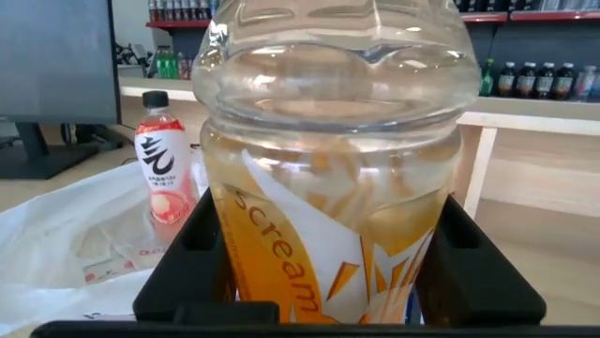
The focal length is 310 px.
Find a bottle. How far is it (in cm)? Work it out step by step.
Pixel: (161, 140)
Edge pixels: (142, 170), (190, 159)
Size in pixels = √((190 − 142)² + (170 − 159)²) = 49 px
Actual size ≈ 6.1 cm
Depth = focal length × actual size ÷ size in pixels = 310 × 6.1 ÷ 49 = 38.6 cm
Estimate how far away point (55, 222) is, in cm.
39.4
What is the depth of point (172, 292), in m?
0.068
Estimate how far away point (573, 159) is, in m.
0.473
